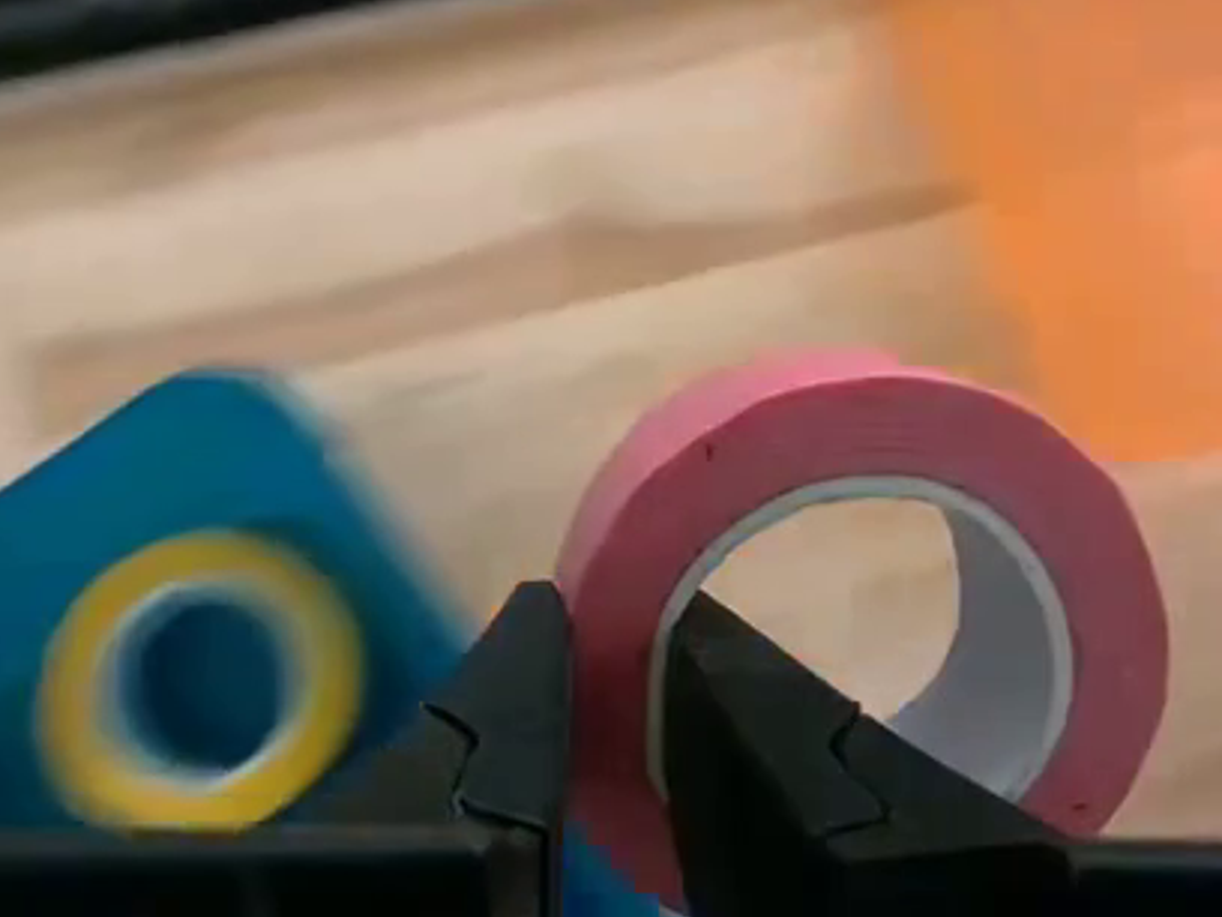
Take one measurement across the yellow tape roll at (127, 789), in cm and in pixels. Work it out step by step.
True size ~ 6.3 cm
Edge pixels: (43, 681), (360, 681)
Apparent size = 360 - 43 = 317 px
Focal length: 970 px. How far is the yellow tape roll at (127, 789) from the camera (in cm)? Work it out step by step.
Distance = focal length * true size / apparent size = 970 * 6.3 / 317 = 19.3 cm
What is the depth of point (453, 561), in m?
0.233
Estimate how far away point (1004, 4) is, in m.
0.279
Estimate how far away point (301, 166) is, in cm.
25.2
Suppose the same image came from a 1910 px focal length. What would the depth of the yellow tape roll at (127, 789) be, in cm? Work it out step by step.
Distance = focal length * true size / apparent size = 1910 * 6.3 / 317 = 38.0 cm
